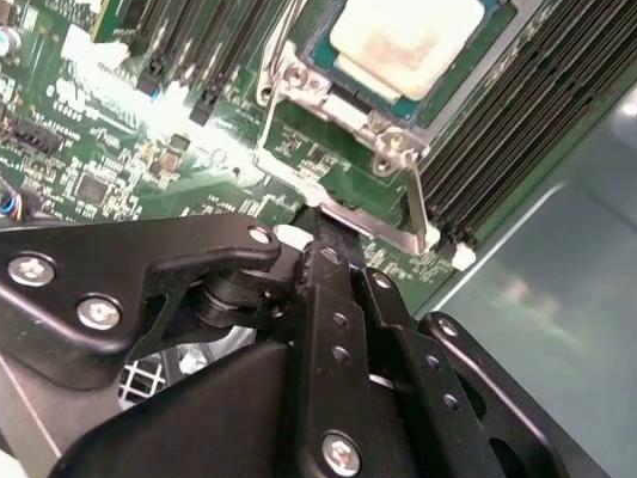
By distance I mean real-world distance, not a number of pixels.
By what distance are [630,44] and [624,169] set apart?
0.153 ft

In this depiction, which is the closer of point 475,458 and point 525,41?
point 475,458

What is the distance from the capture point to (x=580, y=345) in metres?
0.160

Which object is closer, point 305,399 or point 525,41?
point 305,399

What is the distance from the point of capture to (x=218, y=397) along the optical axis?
69mm

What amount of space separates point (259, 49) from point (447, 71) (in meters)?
0.070

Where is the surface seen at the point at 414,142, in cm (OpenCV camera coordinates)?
(3.8, -3.8, 19.3)

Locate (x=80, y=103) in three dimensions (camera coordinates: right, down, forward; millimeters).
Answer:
(-92, -53, 179)

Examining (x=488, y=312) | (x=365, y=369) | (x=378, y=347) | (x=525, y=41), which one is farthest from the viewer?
(x=488, y=312)

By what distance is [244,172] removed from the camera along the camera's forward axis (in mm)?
199

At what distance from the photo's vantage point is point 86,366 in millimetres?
63

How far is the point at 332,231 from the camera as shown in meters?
0.147

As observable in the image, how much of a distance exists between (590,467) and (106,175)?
189mm

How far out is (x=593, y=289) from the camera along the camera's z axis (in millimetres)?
166

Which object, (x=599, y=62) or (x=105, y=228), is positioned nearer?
(x=105, y=228)

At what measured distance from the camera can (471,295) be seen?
0.715ft

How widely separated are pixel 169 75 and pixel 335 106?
0.062 metres

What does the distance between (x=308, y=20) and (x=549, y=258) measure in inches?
5.03

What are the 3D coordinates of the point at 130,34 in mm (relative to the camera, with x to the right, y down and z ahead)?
(-63, -69, 157)

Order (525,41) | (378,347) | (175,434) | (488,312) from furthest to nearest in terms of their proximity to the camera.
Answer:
(488,312) > (525,41) > (378,347) > (175,434)

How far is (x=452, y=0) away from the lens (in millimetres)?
164

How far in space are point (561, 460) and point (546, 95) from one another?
146 mm

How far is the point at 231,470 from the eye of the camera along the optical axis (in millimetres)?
59
